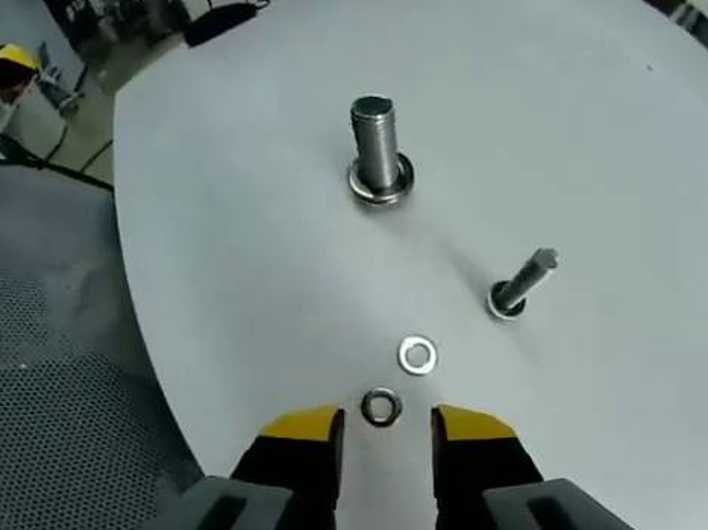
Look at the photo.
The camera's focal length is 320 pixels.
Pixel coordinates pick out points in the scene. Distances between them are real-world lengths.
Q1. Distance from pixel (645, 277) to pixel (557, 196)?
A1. 8.1 cm

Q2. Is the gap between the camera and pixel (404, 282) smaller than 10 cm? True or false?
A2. false

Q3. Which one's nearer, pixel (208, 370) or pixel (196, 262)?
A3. pixel (208, 370)

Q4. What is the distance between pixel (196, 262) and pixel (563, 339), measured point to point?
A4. 21.9 cm

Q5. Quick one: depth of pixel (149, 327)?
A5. 17.6 cm

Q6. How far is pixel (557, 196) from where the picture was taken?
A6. 16.9 cm

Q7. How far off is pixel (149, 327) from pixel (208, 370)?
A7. 5.8 cm

